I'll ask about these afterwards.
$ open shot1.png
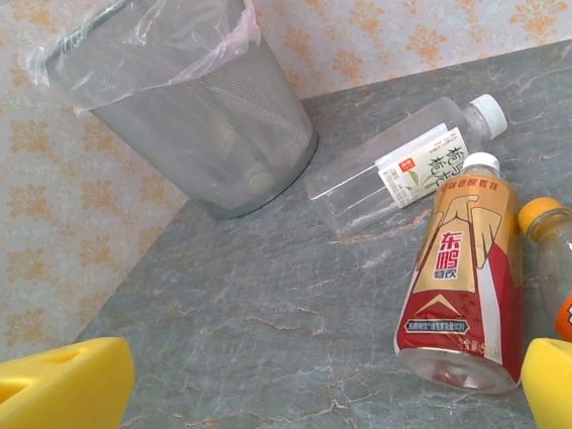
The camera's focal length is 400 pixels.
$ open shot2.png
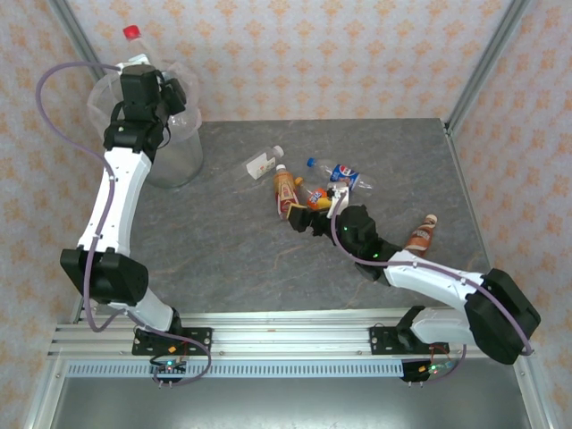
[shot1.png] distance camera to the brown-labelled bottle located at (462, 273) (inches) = 9.4
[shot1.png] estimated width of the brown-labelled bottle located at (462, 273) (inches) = 2.7
